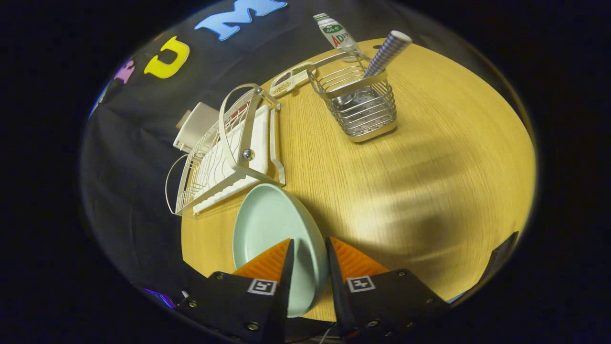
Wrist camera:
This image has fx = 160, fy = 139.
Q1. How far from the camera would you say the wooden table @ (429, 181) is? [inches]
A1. The depth is 5.2 inches.

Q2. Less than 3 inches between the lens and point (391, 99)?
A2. no

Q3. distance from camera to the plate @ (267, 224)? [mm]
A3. Maybe 211 millimetres.

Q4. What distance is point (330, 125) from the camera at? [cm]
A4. 23.4 centimetres.

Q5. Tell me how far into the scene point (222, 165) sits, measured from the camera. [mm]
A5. Around 352 millimetres.

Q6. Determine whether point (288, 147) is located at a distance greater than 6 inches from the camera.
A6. yes

